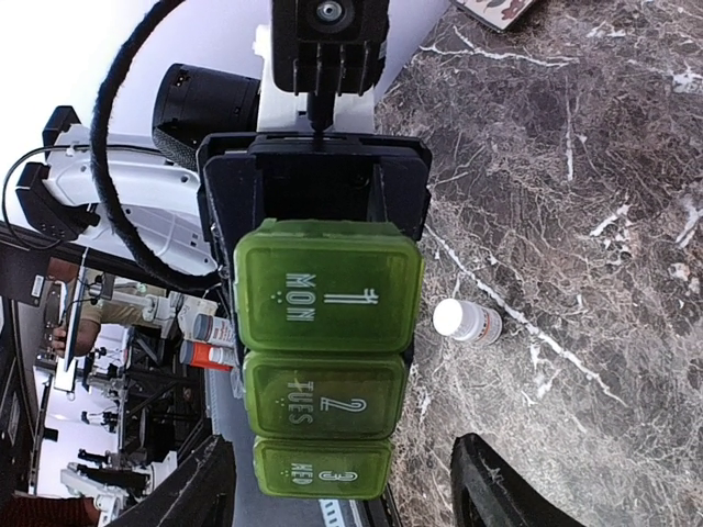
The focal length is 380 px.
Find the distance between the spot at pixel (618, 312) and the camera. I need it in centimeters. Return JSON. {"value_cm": 21.7}
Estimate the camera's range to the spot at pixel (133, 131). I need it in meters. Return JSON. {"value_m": 0.539}
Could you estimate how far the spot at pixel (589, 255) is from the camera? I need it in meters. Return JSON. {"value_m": 0.248}
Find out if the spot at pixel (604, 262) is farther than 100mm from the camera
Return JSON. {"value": true}
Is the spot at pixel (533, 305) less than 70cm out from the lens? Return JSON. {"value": true}
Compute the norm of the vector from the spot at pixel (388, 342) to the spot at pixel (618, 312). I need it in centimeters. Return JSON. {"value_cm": 22.9}
